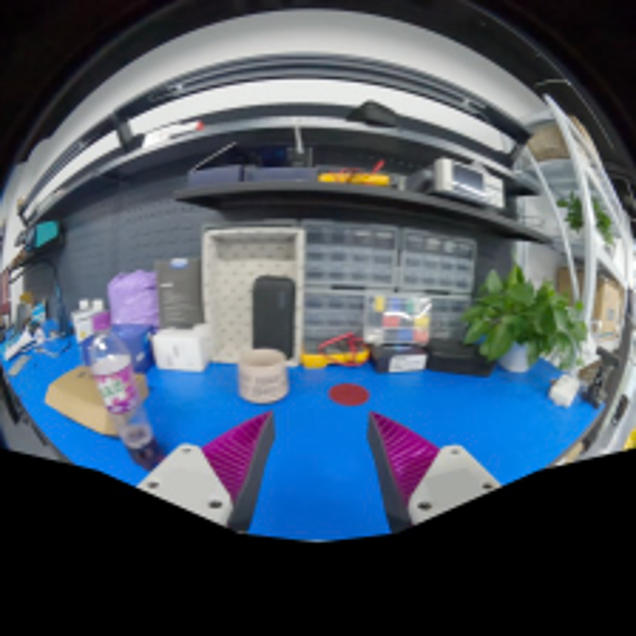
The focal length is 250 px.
With the point at [498, 427] set to zero depth, the point at [396, 330] sits at 11.9 inches.
The distance separating the point at [356, 501] and the point at [308, 183] is roughly 23.1 inches.
From the camera, the point at [398, 180] is more distant than the point at [450, 362] by 5.0 inches.
In camera coordinates, the point at [308, 183] has a depth of 19.2 inches.
The estimated depth of the point at [285, 421] from the camera is 16.8 inches.
In this image, the depth of the point at [356, 501] is roughly 10.1 inches.
